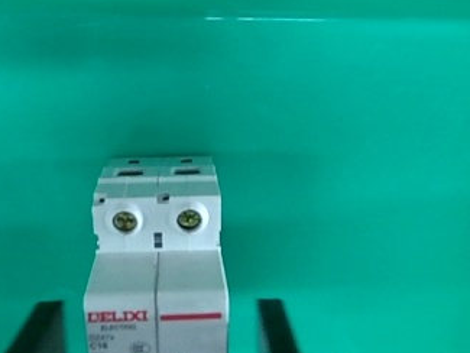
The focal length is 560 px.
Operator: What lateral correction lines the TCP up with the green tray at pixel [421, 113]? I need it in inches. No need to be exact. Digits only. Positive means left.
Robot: -3
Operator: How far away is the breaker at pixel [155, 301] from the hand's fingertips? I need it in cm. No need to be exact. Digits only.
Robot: 3
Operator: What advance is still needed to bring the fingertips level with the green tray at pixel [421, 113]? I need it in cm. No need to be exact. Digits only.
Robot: 3
